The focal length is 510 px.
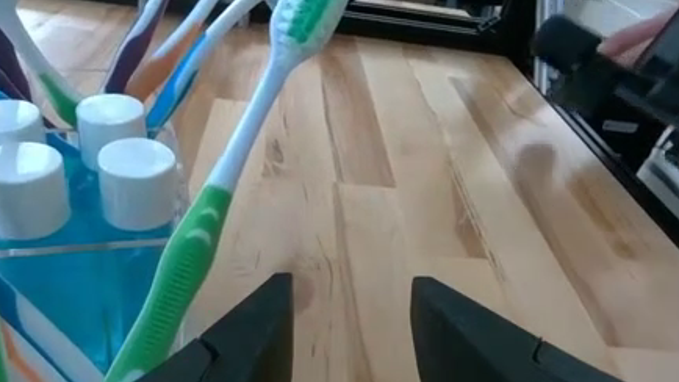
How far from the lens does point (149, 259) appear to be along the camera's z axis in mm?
145

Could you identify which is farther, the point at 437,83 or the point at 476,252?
the point at 437,83

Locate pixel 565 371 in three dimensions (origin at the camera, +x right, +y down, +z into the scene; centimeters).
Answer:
(2.9, 2.3, 6.6)

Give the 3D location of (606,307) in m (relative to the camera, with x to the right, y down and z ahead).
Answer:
(0.143, 0.063, 0.279)

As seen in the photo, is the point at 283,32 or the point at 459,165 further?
the point at 459,165

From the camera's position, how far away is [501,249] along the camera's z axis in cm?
30.5

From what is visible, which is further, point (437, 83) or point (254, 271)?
point (437, 83)

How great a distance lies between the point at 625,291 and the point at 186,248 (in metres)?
0.268

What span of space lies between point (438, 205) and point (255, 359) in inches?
10.89

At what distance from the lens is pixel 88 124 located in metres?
0.151

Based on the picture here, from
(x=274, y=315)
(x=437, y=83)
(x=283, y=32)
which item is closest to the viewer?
(x=274, y=315)

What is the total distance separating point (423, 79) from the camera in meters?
0.512

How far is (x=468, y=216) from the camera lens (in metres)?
0.329

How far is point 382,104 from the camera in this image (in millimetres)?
446

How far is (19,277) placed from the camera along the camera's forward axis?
123mm

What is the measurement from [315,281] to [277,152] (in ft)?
0.409

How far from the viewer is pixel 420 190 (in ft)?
1.128

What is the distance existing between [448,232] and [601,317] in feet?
0.301

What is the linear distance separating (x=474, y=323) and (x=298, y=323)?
0.161m

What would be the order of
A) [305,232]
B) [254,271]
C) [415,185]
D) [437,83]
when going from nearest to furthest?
[254,271] < [305,232] < [415,185] < [437,83]

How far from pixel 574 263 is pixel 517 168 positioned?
0.104 m

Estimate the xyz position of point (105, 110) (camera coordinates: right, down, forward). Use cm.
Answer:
(-7.6, -2.6, 16.0)

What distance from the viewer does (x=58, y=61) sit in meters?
0.408
